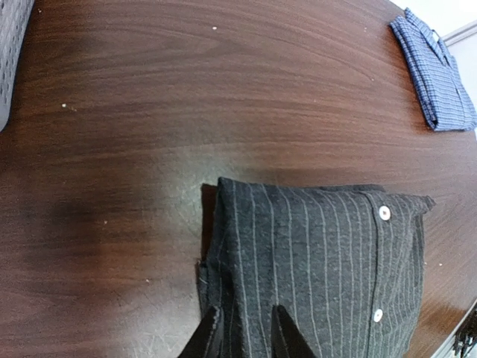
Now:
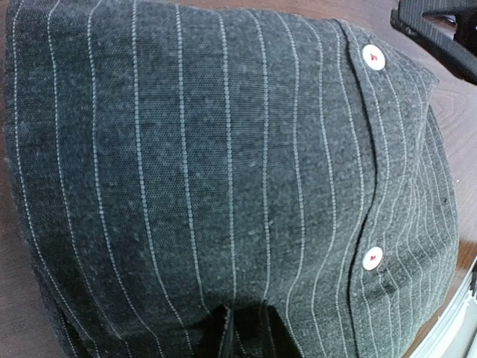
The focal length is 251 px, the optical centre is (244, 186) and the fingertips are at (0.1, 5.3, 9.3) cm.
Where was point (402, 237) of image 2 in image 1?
[390, 304]
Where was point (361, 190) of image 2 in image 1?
[368, 280]
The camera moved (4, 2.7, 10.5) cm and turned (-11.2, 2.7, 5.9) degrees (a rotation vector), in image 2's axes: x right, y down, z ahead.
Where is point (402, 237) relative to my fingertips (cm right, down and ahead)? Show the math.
Match in image 1: (390, 304)
Lens distortion: too large to triangulate
Depth by eye ≈ 12.1 cm
Right of the camera ≈ 9.0 cm
Down from the camera ≈ 2.9 cm
From the fingertips = (right, down, depth) − fingertips = (9.0, 2.9, 12.1) − (0.1, 5.3, 9.3) = (8.9, -2.4, 2.8) cm
Between the fingers? no
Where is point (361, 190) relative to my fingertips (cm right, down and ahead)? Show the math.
Match in image 1: (368, 280)
Lens distortion: too large to triangulate
Depth by eye ≈ 9.2 cm
Right of the camera ≈ 4.6 cm
Down from the camera ≈ 0.2 cm
From the fingertips = (right, down, depth) − fingertips = (4.6, 0.2, 9.2) − (0.1, 5.3, 9.3) = (4.5, -5.1, -0.1) cm
Between the fingers? no
